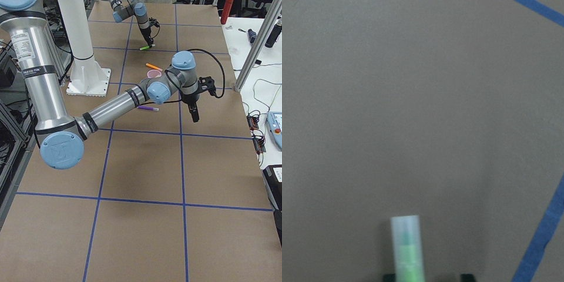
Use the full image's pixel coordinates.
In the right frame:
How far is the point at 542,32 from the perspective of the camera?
21.5cm

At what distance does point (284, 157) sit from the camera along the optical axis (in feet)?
0.578

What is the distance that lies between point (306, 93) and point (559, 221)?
7.45 inches

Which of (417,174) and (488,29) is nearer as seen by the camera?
(417,174)

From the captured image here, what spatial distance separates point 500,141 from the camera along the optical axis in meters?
0.189

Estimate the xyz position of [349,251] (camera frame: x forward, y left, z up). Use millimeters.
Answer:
(164, 45, -68)

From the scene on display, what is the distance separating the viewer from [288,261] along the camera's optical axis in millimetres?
160

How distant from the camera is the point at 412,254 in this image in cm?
16.4

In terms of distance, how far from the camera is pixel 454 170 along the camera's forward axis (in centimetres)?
18.1

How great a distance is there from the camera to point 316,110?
0.610ft

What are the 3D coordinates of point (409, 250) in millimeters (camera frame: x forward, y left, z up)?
(164, 8, -66)

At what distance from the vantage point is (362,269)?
16.2cm

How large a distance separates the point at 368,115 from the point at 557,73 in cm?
14.2

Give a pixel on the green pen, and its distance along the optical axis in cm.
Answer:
(407,246), 16.5 cm

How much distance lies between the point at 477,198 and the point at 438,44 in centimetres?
11.6

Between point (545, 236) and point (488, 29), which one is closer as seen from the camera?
point (545, 236)

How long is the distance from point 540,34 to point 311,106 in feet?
0.587

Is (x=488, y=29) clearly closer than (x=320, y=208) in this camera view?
No
